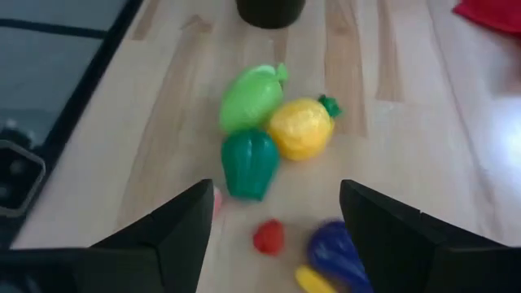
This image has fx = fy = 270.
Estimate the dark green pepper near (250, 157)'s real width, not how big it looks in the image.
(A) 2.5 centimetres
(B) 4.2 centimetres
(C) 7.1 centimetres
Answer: B
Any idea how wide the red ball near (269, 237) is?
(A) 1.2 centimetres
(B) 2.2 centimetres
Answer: B
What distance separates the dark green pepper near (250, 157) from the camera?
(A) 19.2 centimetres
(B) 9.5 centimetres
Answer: A
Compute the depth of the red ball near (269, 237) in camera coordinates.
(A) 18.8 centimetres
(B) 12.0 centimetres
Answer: A
